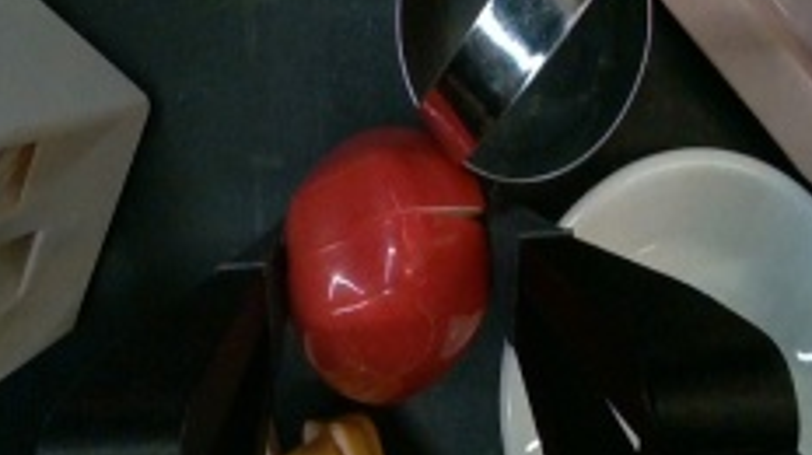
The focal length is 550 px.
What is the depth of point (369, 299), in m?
0.121
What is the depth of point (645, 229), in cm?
14.3
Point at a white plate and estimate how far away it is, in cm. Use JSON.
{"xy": [729, 225], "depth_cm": 14.1}
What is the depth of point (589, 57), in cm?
14.9
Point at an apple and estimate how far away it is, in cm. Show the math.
Pixel: (390, 250)
Opposite edges: (288, 266), (488, 266)
Span in the image = 488 - 288 = 200 px
Physical span ≈ 4.8 cm
Depth = focal length × physical span / span in the image = 550 × 4.8 / 200 = 13.2 cm
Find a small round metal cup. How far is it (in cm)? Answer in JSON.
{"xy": [526, 1], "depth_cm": 8.4}
